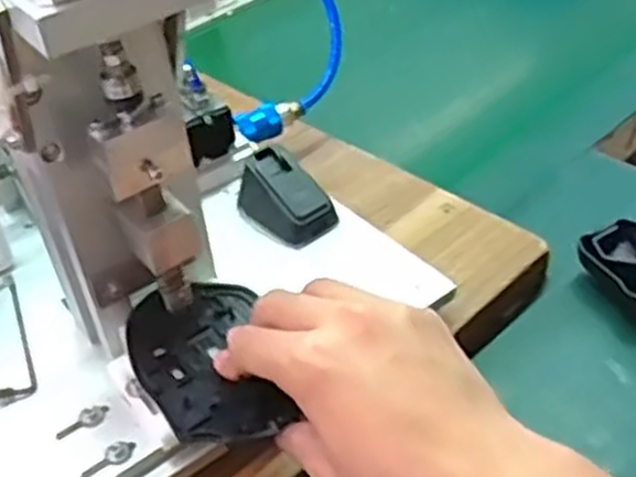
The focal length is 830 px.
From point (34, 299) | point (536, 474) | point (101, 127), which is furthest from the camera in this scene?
point (34, 299)

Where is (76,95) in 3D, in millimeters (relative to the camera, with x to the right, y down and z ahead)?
(-101, -60, 348)

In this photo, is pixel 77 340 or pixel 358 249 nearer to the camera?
pixel 77 340

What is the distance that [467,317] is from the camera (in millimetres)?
523

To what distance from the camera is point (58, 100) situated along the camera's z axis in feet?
1.157

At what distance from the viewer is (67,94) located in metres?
0.349

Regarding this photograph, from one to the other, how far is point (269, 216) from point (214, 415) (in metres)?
0.180

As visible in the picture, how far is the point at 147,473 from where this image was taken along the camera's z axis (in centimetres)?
41.2

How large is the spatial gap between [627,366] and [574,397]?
3.7cm

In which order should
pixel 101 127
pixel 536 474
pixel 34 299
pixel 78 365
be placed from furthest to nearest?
1. pixel 34 299
2. pixel 78 365
3. pixel 101 127
4. pixel 536 474

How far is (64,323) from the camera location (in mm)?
493

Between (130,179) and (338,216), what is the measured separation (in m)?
0.200

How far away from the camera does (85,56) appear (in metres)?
0.333

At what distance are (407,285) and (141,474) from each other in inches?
7.54

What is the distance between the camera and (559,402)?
513 millimetres

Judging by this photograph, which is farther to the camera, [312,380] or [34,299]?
[34,299]

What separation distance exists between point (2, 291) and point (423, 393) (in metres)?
0.310

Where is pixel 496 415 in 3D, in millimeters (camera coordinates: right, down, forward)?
(71, 70, 333)

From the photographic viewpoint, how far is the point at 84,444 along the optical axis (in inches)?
16.59

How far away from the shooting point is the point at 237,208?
56.8 centimetres

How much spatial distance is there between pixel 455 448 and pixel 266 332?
0.095 m

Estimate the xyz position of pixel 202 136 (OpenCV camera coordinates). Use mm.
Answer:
(-78, -69, 560)

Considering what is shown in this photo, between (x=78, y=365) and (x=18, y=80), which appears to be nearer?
(x=18, y=80)
